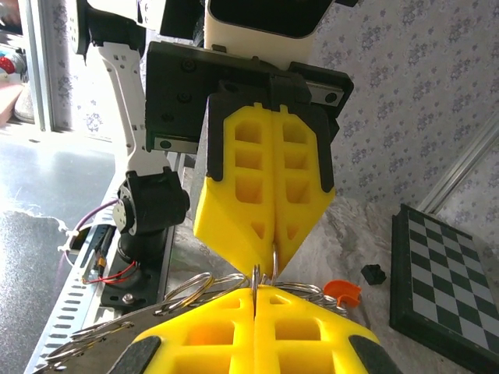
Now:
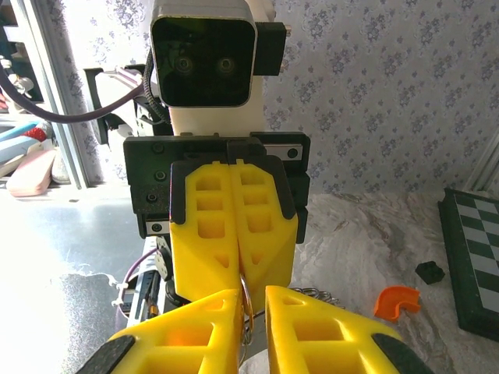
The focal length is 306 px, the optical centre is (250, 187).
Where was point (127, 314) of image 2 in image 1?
[72, 261]
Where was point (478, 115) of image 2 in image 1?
[442, 143]
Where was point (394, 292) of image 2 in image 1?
[338, 286]
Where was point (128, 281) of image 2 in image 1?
[79, 230]
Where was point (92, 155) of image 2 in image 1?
[64, 98]
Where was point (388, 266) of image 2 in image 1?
[337, 263]
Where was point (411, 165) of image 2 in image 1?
[375, 177]
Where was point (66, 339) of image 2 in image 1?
[1, 274]
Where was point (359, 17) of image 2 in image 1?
[357, 23]
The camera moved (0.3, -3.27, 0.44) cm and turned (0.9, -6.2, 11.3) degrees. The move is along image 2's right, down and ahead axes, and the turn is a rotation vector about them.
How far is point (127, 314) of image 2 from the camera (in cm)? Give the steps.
Match in image 1: (72, 261)
Lens distortion: small
Without the rotation = (72, 261) rotated by (-0.9, 6.2, -11.3) degrees = (130, 291)
Disparity in y = 291 − 314 = -23 px
Pixels from centre = 291 − 187 = 104 px
Depth = (focal length × move down − pixels from centre × move ahead) / disparity = (306 × (-3.27) − 104 × 0.44) / (-23) = (-1000.62 − 45.76) / (-23) = -1046.38 / (-23) = 45.5 cm
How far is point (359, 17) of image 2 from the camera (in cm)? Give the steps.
Match in image 1: (357, 23)
Lens distortion: small
Without the rotation = (357, 23) rotated by (-0.9, 6.2, -11.3) degrees = (359, 1)
Disparity in y = 1 − 17 = -16 px
Pixels from centre = 1 − 187 = -186 px
Depth = (focal length × move down − pixels from centre × move ahead) / disparity = (306 × (-3.27) − (-186) × 0.44) / (-16) = (-1000.62 − (-81.84)) / (-16) = -918.78 / (-16) = 57.4 cm
